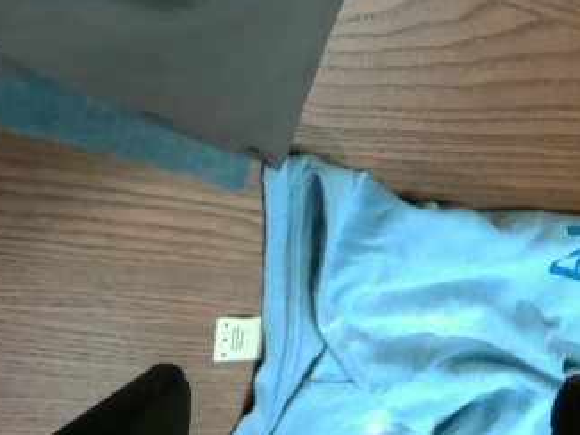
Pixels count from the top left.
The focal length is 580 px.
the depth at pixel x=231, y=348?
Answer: 12 inches
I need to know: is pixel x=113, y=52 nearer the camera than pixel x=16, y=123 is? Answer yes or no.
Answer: Yes
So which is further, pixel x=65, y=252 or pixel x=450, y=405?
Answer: Pixel x=450, y=405
